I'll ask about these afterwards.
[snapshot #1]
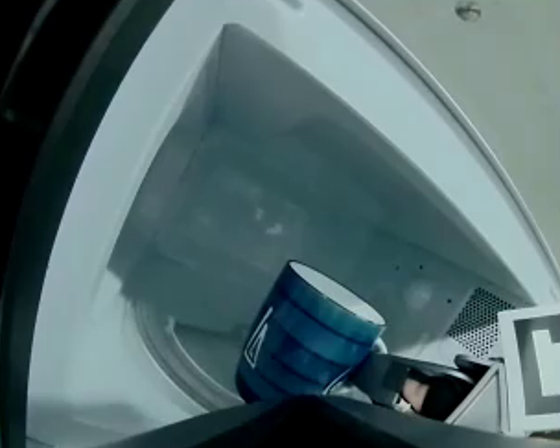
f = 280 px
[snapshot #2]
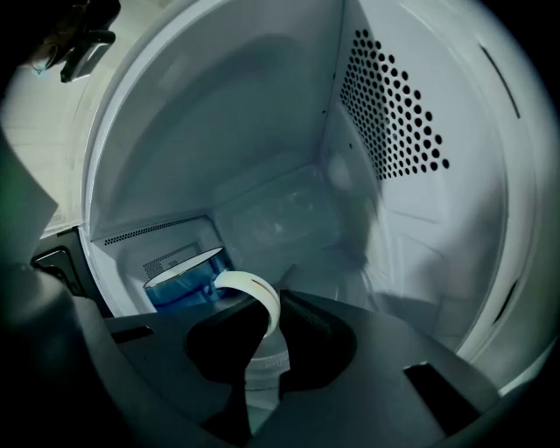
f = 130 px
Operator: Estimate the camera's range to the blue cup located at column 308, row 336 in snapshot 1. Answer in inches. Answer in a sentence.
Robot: The z-distance from the camera to the blue cup located at column 308, row 336 in snapshot 1 is 5.4 inches.
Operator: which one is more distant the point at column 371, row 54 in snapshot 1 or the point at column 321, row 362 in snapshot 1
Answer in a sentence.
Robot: Out of the point at column 371, row 54 in snapshot 1 and the point at column 321, row 362 in snapshot 1, the one further from the camera is the point at column 321, row 362 in snapshot 1.
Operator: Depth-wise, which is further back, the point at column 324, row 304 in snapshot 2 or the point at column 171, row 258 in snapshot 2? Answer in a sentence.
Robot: In terms of distance to the camera, between the point at column 324, row 304 in snapshot 2 and the point at column 171, row 258 in snapshot 2 the larger belongs to the point at column 171, row 258 in snapshot 2.
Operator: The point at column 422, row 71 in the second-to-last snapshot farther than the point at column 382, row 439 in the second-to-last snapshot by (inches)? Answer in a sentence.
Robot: The range offset of the point at column 422, row 71 in the second-to-last snapshot beyond the point at column 382, row 439 in the second-to-last snapshot is 1.4 inches.
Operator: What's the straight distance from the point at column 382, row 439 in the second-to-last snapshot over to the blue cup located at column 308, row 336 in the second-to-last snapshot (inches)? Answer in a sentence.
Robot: Between the point at column 382, row 439 in the second-to-last snapshot and the blue cup located at column 308, row 336 in the second-to-last snapshot, the distance is 3.1 inches.
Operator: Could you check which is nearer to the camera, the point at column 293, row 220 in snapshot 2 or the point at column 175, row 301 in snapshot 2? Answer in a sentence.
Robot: Between the point at column 175, row 301 in snapshot 2 and the point at column 293, row 220 in snapshot 2, the nearer to the camera turns out to be the point at column 175, row 301 in snapshot 2.
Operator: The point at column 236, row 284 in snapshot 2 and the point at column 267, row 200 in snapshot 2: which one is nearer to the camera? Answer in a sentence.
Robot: Out of the point at column 236, row 284 in snapshot 2 and the point at column 267, row 200 in snapshot 2, closest to the camera is the point at column 236, row 284 in snapshot 2.
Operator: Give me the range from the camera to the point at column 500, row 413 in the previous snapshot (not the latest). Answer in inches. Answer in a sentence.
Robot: The distance from the camera to the point at column 500, row 413 in the previous snapshot (not the latest) is 3.5 inches.
